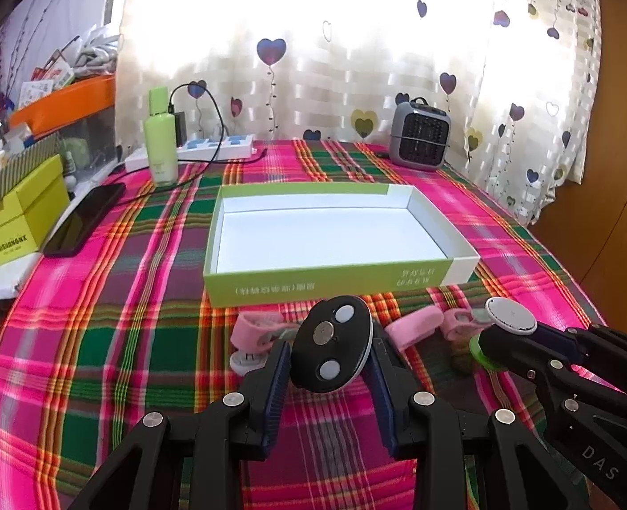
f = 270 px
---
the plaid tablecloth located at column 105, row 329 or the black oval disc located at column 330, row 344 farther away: the plaid tablecloth
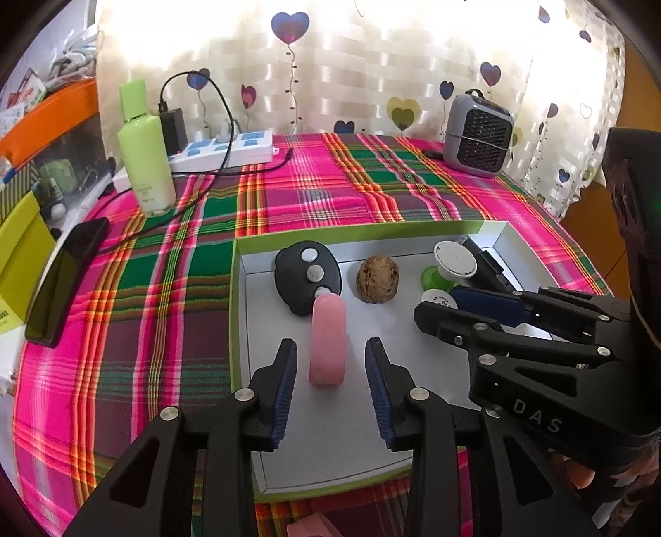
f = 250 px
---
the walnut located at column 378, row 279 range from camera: 15.1 cm
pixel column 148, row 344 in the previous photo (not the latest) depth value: 16.8 cm
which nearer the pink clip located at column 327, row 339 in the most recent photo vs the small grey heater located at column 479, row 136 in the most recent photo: the pink clip
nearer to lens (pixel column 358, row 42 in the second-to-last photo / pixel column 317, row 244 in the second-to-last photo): pixel column 317, row 244 in the second-to-last photo
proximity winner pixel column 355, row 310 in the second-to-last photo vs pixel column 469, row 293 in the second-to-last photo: pixel column 355, row 310 in the second-to-last photo
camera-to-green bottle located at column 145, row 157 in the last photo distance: 17.5 cm
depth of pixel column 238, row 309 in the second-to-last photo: 20.1 cm
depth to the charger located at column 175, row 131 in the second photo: 25.2 cm
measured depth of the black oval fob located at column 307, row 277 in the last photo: 15.0 cm
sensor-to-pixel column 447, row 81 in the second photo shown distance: 36.1 cm
